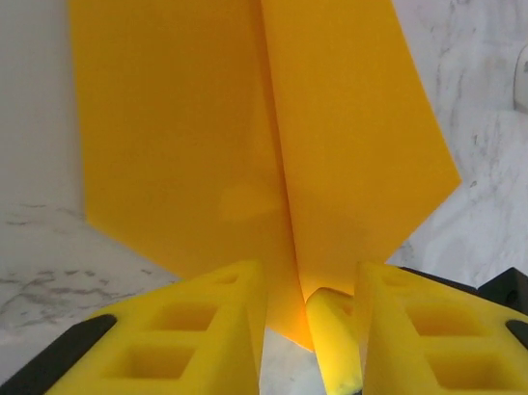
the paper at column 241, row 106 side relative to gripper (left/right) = Left
